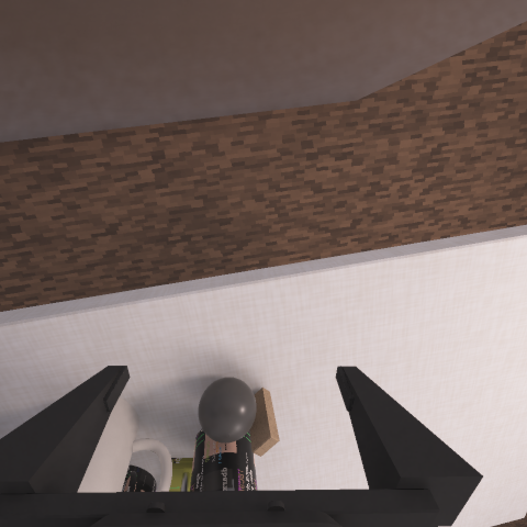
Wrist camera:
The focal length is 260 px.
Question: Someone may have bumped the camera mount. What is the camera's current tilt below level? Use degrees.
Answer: 68

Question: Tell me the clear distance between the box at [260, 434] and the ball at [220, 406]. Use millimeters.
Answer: 4

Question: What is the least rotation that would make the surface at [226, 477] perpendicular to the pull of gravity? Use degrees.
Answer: 90

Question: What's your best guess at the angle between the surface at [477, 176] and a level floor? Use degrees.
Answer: 0

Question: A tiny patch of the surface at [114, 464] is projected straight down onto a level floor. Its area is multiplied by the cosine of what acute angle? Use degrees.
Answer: 88

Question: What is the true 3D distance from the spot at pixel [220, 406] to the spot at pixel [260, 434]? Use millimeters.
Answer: 52

